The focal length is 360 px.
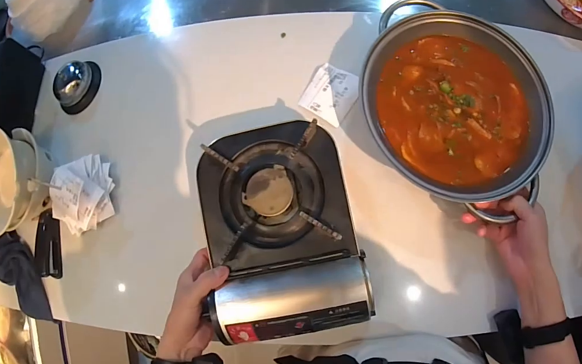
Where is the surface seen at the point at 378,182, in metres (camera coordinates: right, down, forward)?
(0.112, 0.000, 0.449)

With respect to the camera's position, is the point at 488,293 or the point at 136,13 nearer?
the point at 488,293

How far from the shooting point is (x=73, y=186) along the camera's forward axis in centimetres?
43.6

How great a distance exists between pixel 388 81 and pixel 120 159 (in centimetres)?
40.0

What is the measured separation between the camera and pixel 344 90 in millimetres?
466

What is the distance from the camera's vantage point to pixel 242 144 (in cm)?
42.4

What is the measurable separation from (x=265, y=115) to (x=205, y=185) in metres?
0.132

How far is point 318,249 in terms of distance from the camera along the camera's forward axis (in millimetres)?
390

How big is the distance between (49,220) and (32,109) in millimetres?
223

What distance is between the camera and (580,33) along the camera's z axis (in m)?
0.480

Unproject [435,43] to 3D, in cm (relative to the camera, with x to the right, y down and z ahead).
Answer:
(18.9, -19.3, 43.3)

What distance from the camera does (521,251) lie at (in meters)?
0.345

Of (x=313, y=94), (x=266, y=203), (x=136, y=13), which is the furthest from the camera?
(x=136, y=13)

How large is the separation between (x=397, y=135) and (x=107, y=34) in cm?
56.8

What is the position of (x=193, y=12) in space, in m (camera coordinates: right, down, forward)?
(-0.179, -0.292, 0.558)

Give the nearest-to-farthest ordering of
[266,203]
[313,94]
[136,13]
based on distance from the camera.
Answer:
[266,203]
[313,94]
[136,13]

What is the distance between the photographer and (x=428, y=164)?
407 millimetres

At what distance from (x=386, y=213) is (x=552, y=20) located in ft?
1.656

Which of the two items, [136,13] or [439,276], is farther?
[136,13]

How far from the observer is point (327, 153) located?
1.329 ft

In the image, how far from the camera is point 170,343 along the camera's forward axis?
36.9 centimetres

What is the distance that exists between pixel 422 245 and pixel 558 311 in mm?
193
